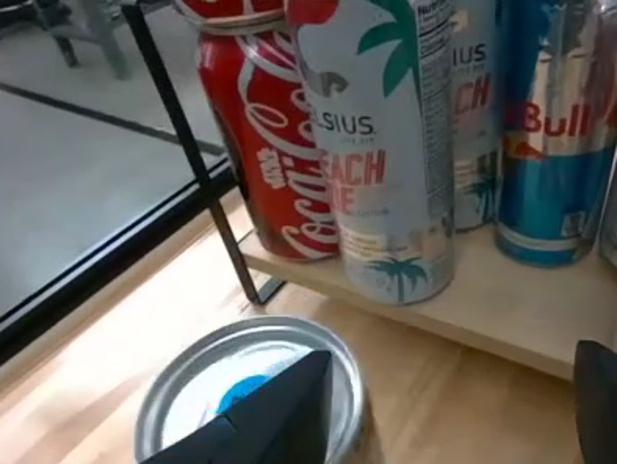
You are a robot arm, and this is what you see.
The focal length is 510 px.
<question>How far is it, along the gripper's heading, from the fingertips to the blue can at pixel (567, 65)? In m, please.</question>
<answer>0.105 m</answer>
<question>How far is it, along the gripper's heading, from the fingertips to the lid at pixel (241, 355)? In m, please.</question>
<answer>0.018 m</answer>
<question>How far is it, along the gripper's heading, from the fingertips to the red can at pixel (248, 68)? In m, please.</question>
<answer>0.122 m</answer>
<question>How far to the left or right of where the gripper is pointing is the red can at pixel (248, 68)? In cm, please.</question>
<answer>left 6.5 cm</answer>
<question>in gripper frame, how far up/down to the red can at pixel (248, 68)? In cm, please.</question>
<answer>up 6.8 cm</answer>
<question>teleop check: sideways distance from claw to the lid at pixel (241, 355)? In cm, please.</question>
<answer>left 4.7 cm</answer>
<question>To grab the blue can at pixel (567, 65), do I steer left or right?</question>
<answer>right</answer>
